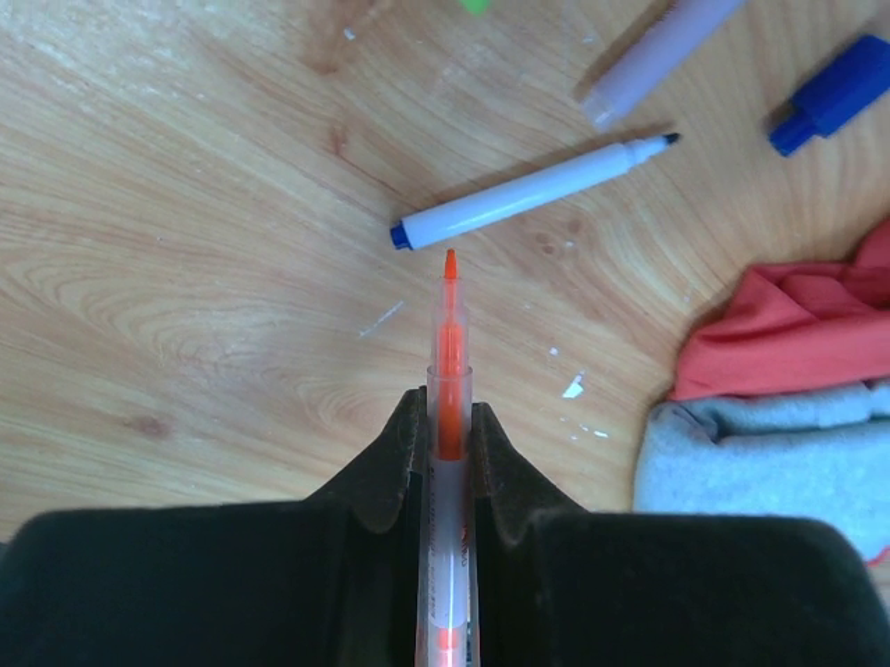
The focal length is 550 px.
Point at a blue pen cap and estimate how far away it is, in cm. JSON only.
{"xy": [854, 79], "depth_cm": 14.4}
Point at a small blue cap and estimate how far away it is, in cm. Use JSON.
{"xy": [399, 239], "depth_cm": 16.1}
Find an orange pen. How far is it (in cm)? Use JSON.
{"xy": [449, 388], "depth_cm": 12.9}
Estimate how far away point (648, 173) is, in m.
0.166
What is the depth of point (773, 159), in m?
0.169
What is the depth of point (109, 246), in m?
0.156
